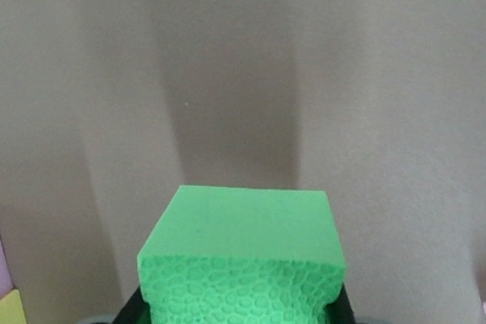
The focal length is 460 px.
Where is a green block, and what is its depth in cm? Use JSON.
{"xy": [240, 266], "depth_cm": 12.8}
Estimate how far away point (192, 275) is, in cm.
12.8
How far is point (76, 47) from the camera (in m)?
0.252
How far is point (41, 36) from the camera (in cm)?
25.4
